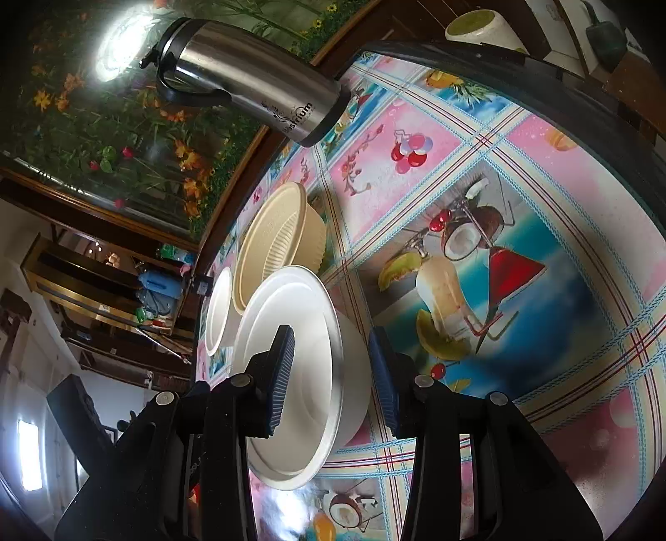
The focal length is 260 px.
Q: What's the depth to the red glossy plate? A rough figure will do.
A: no red glossy plate in this image
Q: the depth at the beige bowl? A rough figure will do.
A: 320 mm
Q: Give me the depth of the spot at [412, 177]. A rough figure will do.
A: 184 mm
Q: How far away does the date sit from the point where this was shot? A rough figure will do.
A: no date visible
Q: What's the distance from my viewpoint to the spot at [318, 252]? A rough figure will do.
A: 234 mm
Q: Locate a white foam bowl with one point.
A: [304, 316]
